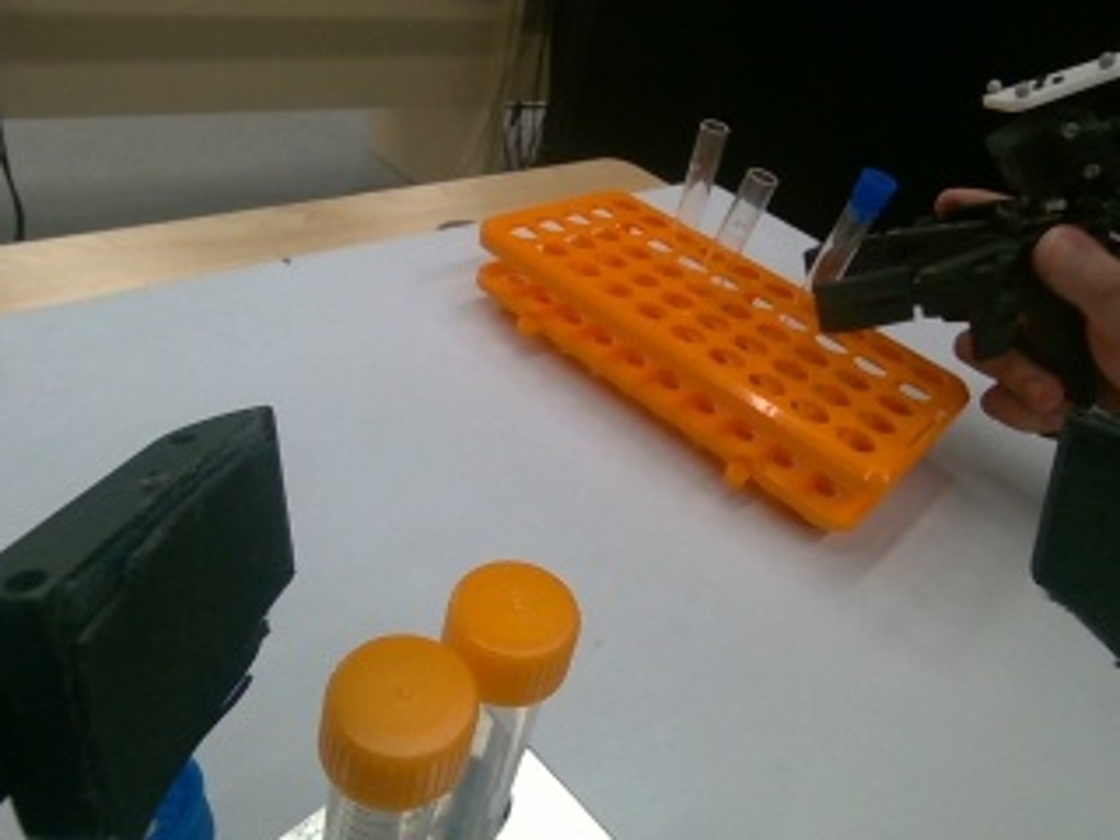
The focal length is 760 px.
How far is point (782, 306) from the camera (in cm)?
40.5
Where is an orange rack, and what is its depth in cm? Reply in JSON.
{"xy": [820, 411], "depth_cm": 33.4}
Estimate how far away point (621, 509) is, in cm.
32.8
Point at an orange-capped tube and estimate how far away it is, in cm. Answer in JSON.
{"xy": [404, 691], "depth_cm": 10.2}
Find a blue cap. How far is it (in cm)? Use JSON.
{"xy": [876, 183], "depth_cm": 33.6}
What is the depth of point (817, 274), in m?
0.37
